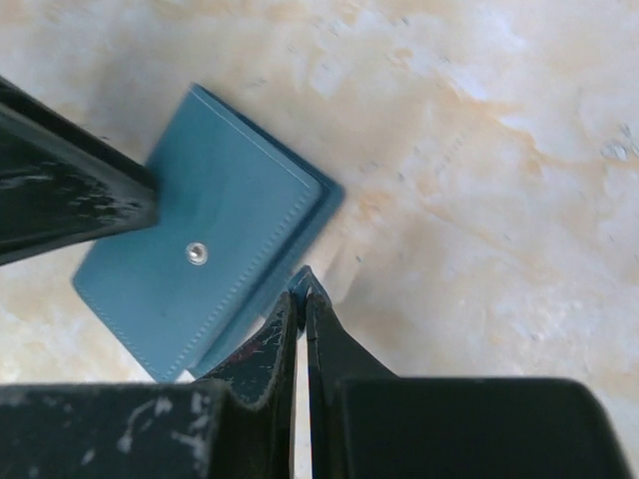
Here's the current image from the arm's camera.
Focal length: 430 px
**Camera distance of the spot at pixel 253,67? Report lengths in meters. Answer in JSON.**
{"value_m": 0.184}

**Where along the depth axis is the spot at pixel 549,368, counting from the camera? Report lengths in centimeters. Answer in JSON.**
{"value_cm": 15.5}

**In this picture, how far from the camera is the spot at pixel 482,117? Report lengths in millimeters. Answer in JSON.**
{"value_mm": 160}

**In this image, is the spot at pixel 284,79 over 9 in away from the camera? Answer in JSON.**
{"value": false}

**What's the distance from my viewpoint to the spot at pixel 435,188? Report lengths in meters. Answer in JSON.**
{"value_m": 0.165}

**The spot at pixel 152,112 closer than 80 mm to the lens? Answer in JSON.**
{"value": false}

